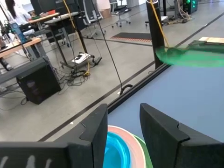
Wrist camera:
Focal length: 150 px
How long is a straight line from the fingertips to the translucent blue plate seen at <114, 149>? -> 9.6 inches
